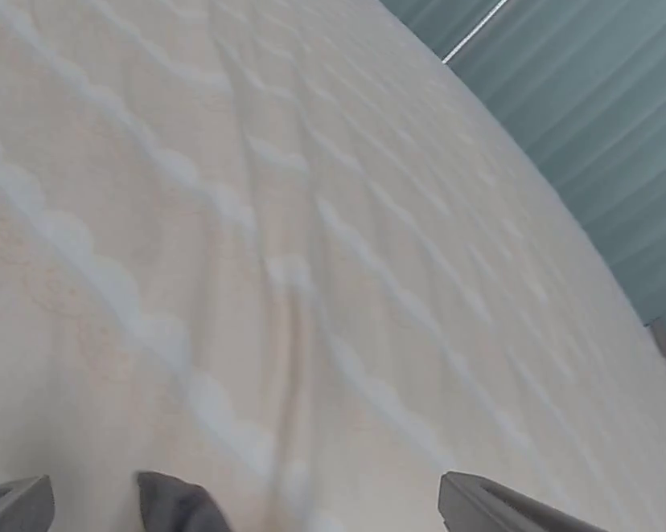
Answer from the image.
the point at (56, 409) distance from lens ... 10.1 cm
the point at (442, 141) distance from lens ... 54.3 cm
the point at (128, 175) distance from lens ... 16.5 cm
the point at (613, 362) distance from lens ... 62.4 cm
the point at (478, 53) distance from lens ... 132.5 cm
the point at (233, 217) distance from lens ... 19.4 cm
